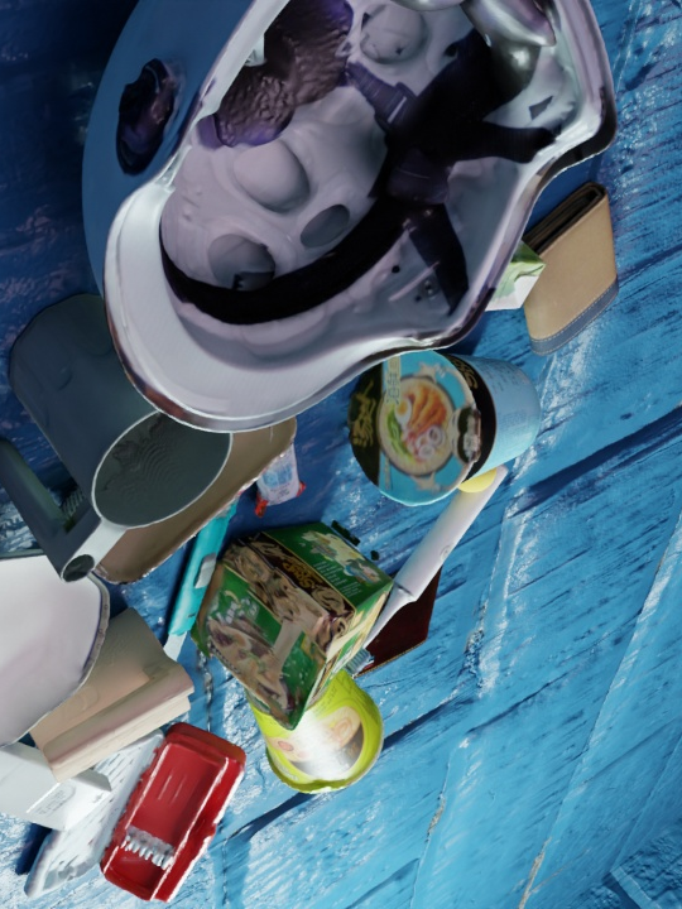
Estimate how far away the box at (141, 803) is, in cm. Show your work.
Endpoints: (28, 895), (243, 753)
Real size ≈ 22.1 cm
Apparent size = √((243 − 28)² + (895 − 753)²) = 258 px
Focal length ≈ 1160 px
Distance = focal length × real size / apparent size = 1160 × 22.1 / 258 = 99.4 cm
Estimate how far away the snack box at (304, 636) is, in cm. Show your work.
Endpoints: (345, 530), (226, 668)
Real size ≈ 14.0 cm
Apparent size = √((345 − 226)² + (668 − 530)²) = 182 px
Distance = focal length × real size / apparent size = 1160 × 14.0 / 182 = 89.2 cm
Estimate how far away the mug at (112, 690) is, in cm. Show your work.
Endpoints: (38, 750), (182, 665)
Real size ≈ 11.4 cm
Apparent size = √((182 − 38)² + (750 − 665)²) = 167 px
Distance = focal length × real size / apparent size = 1160 × 11.4 / 167 = 79.2 cm
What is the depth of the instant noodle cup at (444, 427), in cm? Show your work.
Endpoints: (348, 425), (540, 425)
Real size ≈ 13.9 cm
Apparent size = 540 − 348 = 192 px
Distance = focal length × real size / apparent size = 1160 × 13.9 / 192 = 84.0 cm
